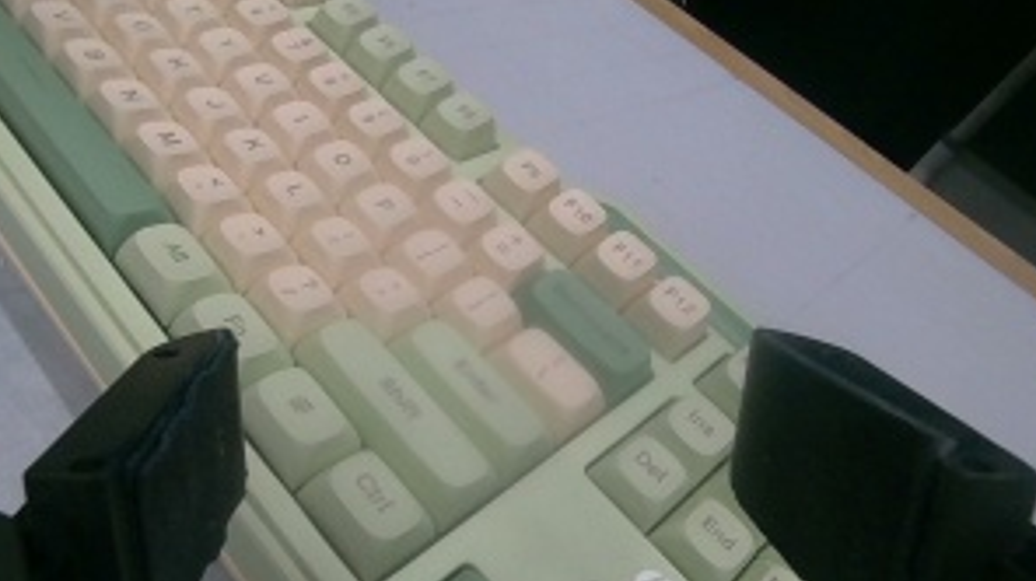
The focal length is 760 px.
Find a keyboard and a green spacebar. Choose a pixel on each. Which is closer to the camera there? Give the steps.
Keyboard: pixel (236, 169), depth ≈ 19.4 cm
Green spacebar: pixel (113, 201), depth ≈ 17.2 cm
Comparison: 17.2 < 19.4
Closer to the camera: green spacebar
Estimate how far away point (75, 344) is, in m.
0.171
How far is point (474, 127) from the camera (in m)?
0.224
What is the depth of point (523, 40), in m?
0.368
